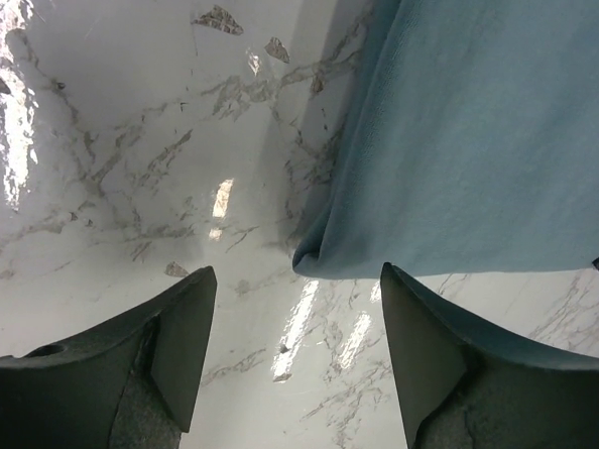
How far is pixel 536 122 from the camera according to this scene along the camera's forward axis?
0.164 meters

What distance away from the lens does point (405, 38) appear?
11.9 cm

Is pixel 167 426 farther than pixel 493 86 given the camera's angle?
No

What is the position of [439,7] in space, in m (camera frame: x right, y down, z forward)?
(0.043, -0.067, 0.121)

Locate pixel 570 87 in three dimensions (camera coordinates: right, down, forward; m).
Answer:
(0.111, -0.056, 0.160)

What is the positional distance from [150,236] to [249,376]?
10.7 centimetres

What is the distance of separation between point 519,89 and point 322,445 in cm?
26.8

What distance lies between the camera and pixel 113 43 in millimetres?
108

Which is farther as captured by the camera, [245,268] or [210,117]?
[245,268]

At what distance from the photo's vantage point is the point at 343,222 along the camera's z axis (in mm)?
149

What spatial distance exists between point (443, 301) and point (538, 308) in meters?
0.250

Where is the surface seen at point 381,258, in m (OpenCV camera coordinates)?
(0.036, 0.015, 0.171)

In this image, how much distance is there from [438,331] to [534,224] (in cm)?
15.1

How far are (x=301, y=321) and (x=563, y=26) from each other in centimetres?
16.7

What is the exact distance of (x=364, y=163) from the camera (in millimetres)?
138

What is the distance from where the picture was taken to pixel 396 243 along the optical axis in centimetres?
16.9

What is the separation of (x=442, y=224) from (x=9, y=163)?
16.2 centimetres

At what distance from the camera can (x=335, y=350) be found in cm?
22.9

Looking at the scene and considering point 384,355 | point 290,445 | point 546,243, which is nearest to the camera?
point 546,243

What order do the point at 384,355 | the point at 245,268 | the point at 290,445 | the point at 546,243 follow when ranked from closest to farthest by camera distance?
the point at 245,268
the point at 546,243
the point at 384,355
the point at 290,445

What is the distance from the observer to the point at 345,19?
5.05 inches

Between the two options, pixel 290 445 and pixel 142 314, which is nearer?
pixel 142 314

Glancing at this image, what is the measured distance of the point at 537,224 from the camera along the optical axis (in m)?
0.205
